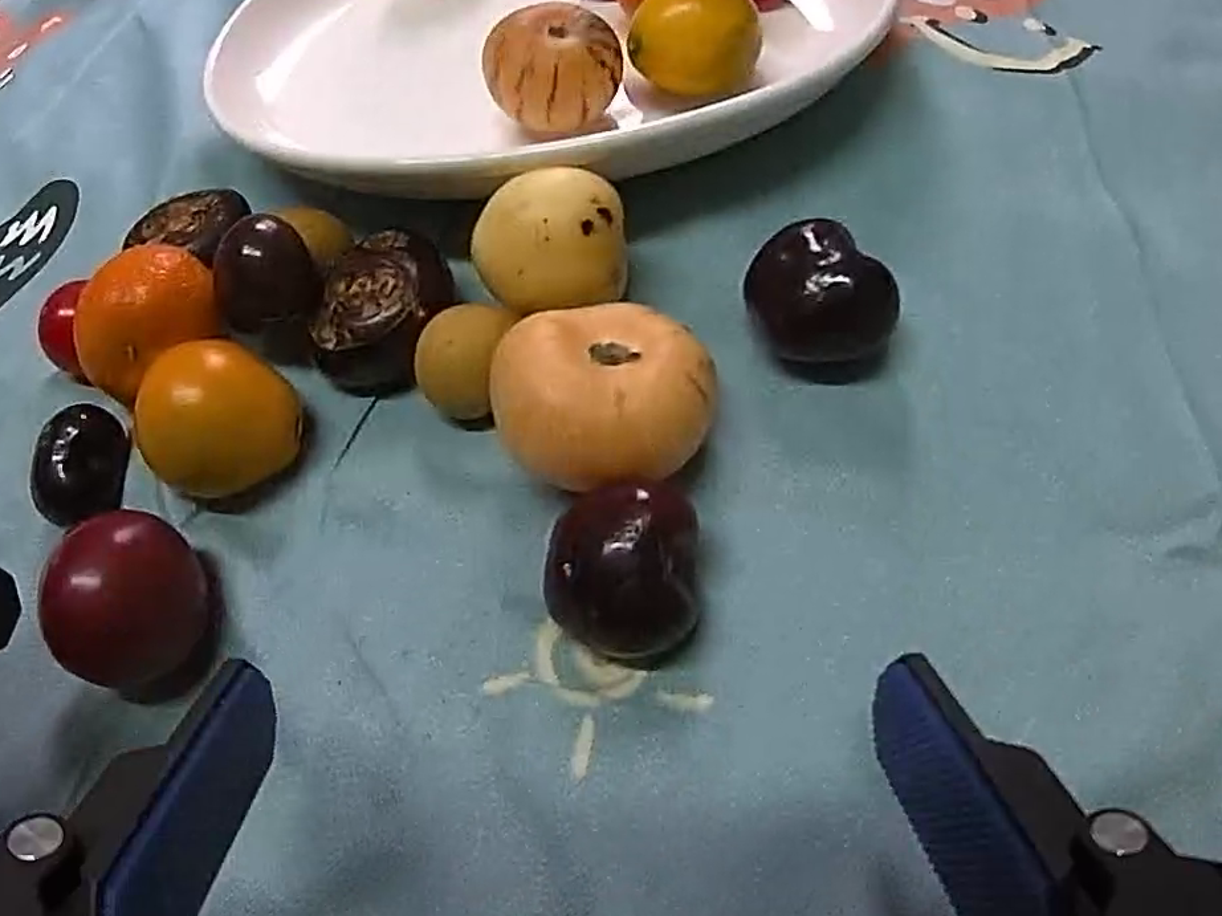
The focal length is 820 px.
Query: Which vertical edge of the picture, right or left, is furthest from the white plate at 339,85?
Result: right
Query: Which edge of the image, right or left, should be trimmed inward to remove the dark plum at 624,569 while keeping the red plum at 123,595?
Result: right
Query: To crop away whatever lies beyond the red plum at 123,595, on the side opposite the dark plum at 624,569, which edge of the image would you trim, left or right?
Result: left
